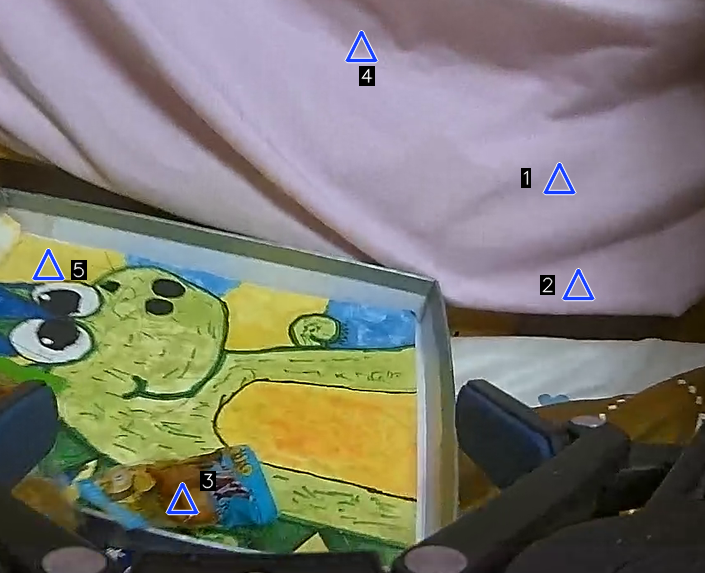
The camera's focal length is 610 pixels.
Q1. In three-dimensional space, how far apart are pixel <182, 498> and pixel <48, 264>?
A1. 248 mm

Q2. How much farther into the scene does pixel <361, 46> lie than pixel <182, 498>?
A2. 189 mm

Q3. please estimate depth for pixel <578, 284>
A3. 453 mm

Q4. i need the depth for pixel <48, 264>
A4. 420 mm

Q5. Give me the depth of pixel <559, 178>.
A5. 450 mm

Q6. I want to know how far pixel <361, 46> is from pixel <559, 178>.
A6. 181 mm

